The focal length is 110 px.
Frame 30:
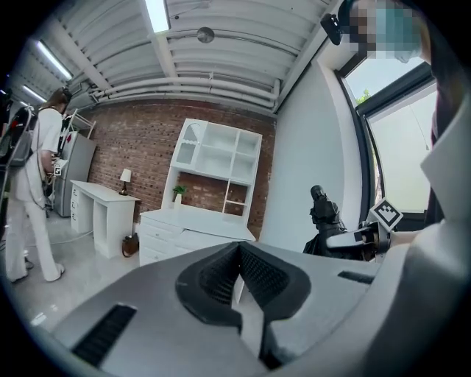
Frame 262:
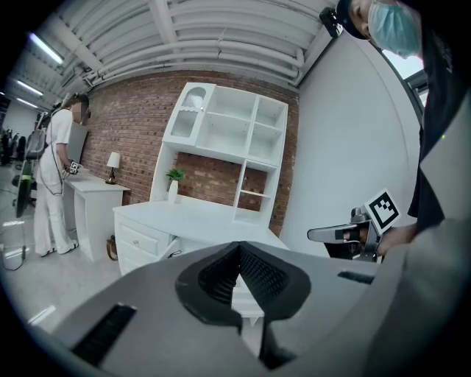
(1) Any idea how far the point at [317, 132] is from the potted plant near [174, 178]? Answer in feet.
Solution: 4.7 ft
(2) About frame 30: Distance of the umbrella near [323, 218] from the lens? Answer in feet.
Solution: 0.7 ft
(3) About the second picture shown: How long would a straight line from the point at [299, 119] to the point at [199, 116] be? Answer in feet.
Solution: 4.1 ft
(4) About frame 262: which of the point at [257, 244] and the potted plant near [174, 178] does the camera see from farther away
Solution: the potted plant near [174, 178]
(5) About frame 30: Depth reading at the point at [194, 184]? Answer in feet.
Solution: 5.0 ft
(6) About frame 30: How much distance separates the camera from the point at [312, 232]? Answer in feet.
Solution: 2.2 ft
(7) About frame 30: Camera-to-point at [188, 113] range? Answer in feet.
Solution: 5.2 ft
